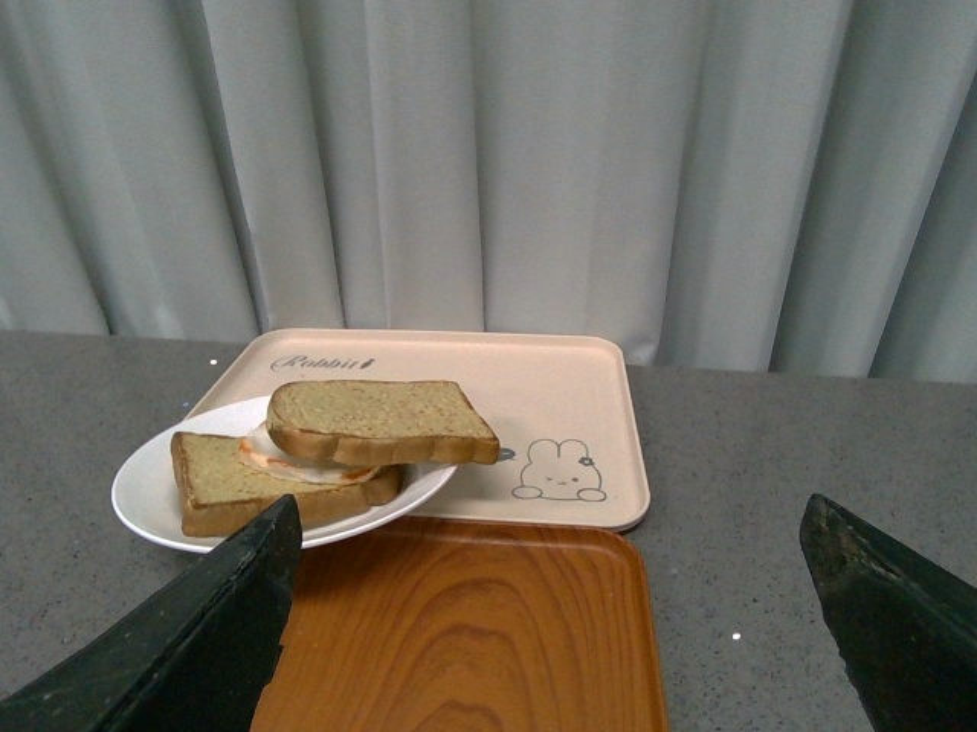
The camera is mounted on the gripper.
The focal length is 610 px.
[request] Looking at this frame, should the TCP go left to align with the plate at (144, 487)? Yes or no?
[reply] yes
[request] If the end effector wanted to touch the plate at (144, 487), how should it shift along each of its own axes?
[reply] left 23.6 cm / down 19.4 cm / forward 22.9 cm
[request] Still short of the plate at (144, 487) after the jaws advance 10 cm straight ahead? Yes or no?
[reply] yes
